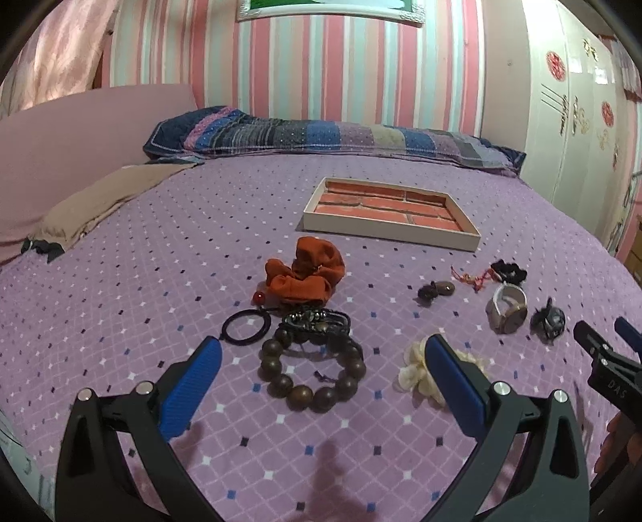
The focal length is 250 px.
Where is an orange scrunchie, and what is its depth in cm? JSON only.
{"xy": [317, 269], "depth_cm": 28.2}
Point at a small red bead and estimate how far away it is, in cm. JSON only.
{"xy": [259, 298], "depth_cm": 27.5}
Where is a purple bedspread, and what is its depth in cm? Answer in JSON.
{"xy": [246, 445], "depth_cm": 15.1}
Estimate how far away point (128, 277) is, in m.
0.305
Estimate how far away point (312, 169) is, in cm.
82.6
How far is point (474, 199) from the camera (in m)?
0.661
